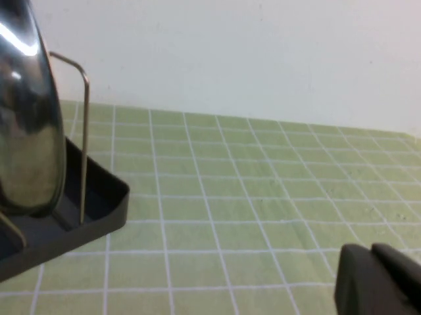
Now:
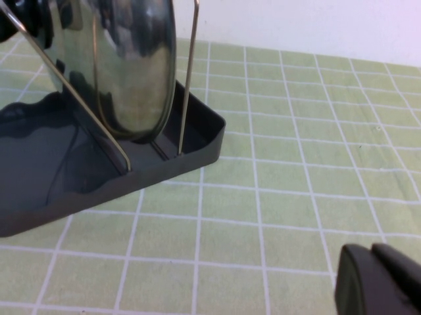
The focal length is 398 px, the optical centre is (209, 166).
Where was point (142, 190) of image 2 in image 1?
[42, 265]
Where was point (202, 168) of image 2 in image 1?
[108, 235]
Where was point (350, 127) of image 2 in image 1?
[252, 182]
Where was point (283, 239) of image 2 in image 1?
[193, 302]
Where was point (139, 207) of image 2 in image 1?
[39, 285]
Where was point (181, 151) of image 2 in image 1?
[84, 221]
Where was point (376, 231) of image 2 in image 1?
[281, 283]
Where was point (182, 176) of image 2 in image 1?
[87, 245]
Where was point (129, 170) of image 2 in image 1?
[24, 247]
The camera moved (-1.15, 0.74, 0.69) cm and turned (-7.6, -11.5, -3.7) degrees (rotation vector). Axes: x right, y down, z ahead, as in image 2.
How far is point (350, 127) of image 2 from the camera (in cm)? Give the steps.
In image 1: (252, 182)
Lens distortion: small
Without the rotation = (252, 182) rotated by (7.6, 11.5, 3.7) degrees = (337, 134)
Parallax in x = 337 - 350 = -13 px
Pixels from centre = 337 - 209 = 128 px
Depth = (focal length · move right - pixels from centre · move ahead) / parallax = (398 · (-1.15) - 128 · 0.69) / (-13) = (-457.7 - 88.32) / (-13) = -546.02 / (-13) = 42.0 cm
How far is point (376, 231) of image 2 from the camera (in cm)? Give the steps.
In image 1: (281, 283)
Lens distortion: small
Without the rotation = (281, 283) rotated by (7.6, 11.5, 3.7) degrees = (358, 239)
Parallax in x = 358 - 376 = -18 px
Pixels from centre = 358 - 209 = 149 px
Depth = (focal length · move right - pixels from centre · move ahead) / parallax = (398 · (-1.15) - 149 · 0.69) / (-18) = (-457.7 - 102.81) / (-18) = -560.51 / (-18) = 31.1 cm
